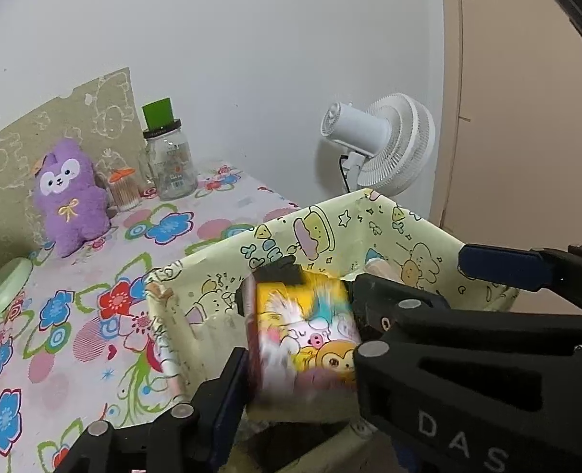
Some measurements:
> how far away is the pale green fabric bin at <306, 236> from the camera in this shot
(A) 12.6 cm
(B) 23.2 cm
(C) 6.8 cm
B
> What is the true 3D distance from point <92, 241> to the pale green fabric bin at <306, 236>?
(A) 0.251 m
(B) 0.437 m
B
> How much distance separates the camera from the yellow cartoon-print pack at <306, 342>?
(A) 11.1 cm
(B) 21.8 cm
A
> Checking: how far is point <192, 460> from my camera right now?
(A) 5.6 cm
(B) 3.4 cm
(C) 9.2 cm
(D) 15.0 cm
A
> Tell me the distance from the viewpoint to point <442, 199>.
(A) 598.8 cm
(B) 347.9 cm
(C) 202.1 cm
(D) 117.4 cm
D
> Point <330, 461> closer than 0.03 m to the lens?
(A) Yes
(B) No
B
